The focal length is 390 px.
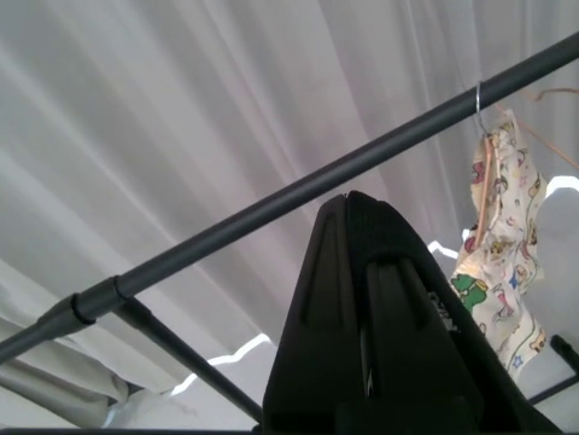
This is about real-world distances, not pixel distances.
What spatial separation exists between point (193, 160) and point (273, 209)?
762 mm

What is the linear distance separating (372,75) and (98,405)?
161.1 cm

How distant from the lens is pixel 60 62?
35.30 inches

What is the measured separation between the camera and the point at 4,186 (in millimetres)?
1029

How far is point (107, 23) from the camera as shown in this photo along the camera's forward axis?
0.879m

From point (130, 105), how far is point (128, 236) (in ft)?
1.350

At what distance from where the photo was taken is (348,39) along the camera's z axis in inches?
40.23

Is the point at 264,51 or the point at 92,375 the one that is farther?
the point at 92,375

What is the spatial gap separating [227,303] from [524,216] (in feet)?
3.900

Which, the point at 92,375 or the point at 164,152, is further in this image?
the point at 92,375

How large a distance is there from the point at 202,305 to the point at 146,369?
1.160 feet

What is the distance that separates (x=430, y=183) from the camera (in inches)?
55.04

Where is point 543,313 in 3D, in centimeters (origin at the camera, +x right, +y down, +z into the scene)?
(86.9, 32.9, 126.2)

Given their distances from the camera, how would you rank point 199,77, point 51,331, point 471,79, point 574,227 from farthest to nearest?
point 574,227 → point 471,79 → point 199,77 → point 51,331

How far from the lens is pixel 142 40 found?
91.3 centimetres

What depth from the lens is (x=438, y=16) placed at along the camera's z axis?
1019 mm

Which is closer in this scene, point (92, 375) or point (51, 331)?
point (51, 331)

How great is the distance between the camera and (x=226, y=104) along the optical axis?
1063 millimetres

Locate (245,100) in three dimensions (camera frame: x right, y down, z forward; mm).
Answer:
(-117, -315, 1070)

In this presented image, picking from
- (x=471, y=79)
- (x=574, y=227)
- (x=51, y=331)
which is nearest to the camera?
(x=51, y=331)

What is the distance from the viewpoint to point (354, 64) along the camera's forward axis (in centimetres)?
107.0

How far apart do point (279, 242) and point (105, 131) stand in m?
0.656

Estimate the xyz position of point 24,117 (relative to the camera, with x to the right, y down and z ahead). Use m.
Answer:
(-0.617, -0.233, 0.944)
